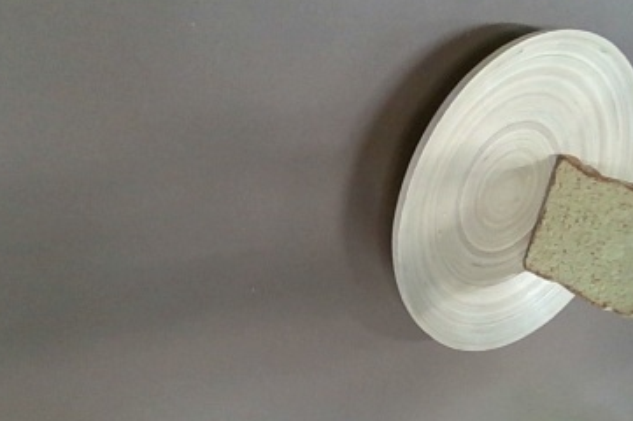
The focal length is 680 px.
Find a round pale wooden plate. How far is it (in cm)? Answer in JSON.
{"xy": [558, 92], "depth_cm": 59.0}
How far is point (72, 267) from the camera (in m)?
0.438
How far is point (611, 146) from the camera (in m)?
0.655
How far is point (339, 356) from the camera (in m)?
0.606
